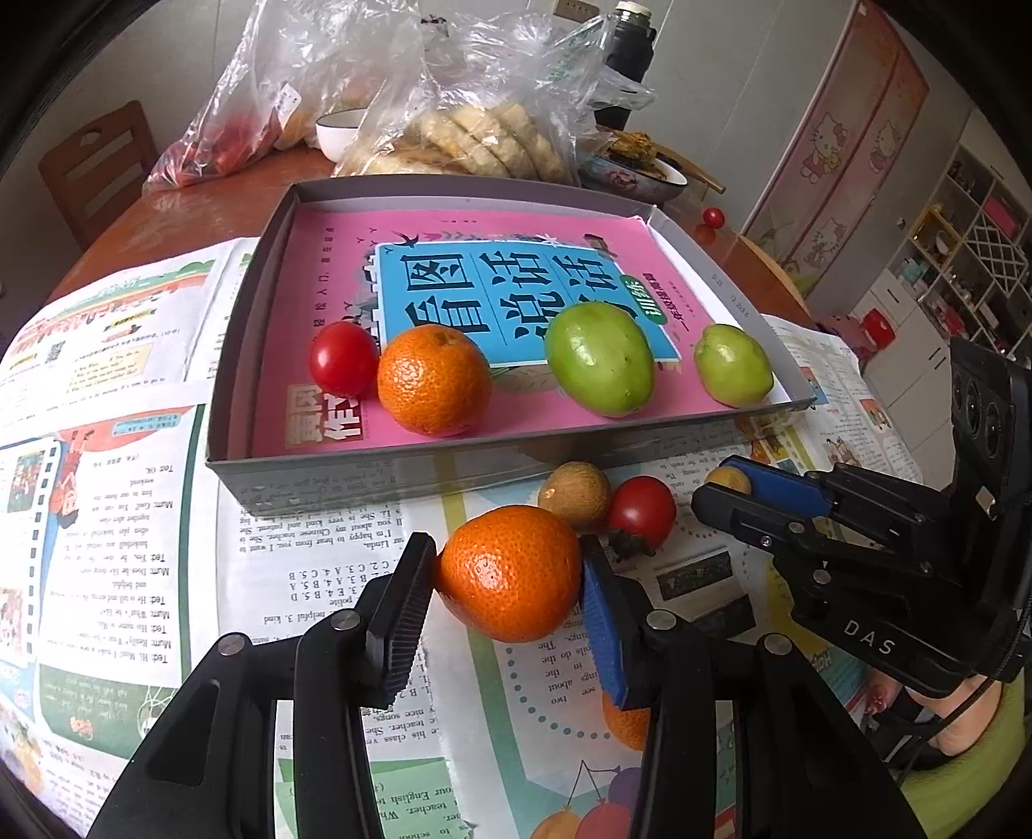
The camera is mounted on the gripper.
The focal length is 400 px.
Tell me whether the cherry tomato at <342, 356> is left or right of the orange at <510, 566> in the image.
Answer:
left
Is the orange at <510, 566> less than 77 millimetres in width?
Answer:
yes
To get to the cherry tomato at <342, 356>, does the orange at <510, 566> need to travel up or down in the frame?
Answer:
up
